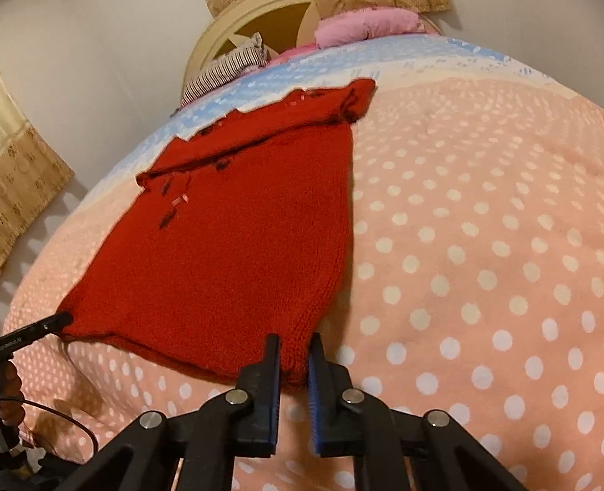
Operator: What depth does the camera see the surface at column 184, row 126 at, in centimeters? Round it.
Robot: 83 centimeters
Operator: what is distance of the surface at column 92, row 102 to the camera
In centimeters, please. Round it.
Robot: 155 centimeters
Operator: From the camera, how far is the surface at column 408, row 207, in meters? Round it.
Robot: 0.16 meters
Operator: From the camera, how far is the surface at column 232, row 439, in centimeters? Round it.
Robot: 6 centimeters
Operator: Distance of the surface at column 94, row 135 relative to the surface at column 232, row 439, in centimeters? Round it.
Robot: 240 centimeters
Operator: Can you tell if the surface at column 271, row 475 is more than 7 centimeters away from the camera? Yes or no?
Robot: Yes
